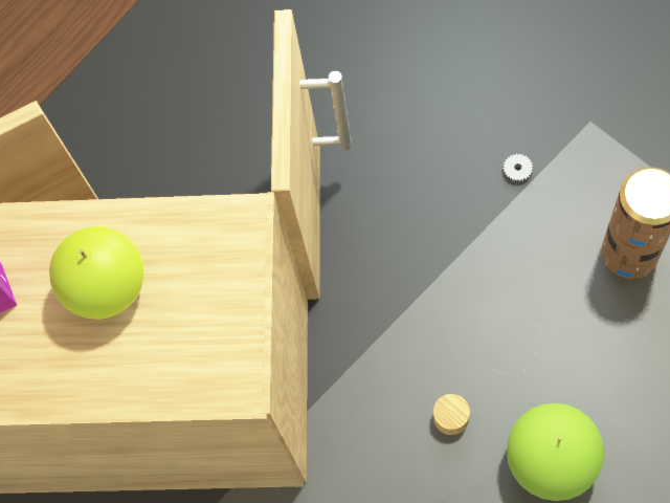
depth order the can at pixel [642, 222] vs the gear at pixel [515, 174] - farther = gear
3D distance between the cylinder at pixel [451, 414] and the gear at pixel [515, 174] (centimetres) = 24.7
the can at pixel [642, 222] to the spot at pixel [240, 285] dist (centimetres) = 34.5
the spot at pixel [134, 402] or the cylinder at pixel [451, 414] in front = spot at pixel [134, 402]
